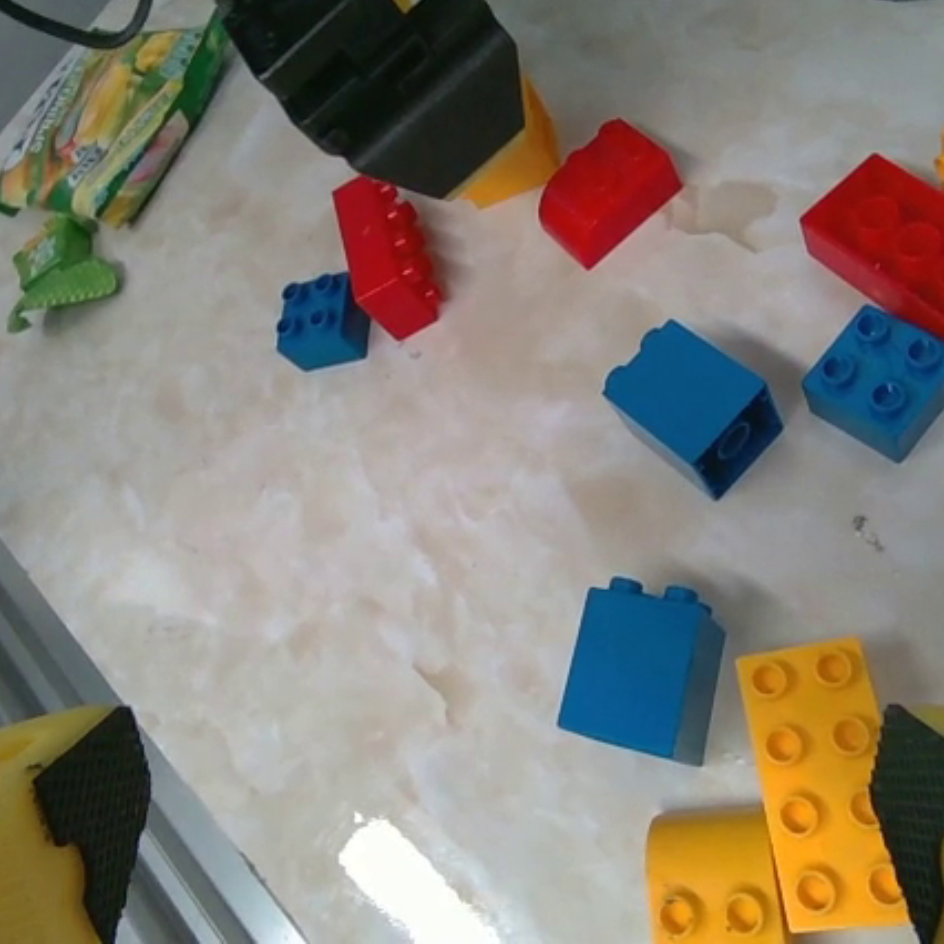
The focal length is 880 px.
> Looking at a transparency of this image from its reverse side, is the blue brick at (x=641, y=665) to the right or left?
Left
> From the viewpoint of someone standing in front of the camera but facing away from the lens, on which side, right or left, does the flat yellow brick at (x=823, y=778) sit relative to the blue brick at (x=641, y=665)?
Right
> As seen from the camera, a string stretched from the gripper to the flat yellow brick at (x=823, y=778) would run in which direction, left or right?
Right
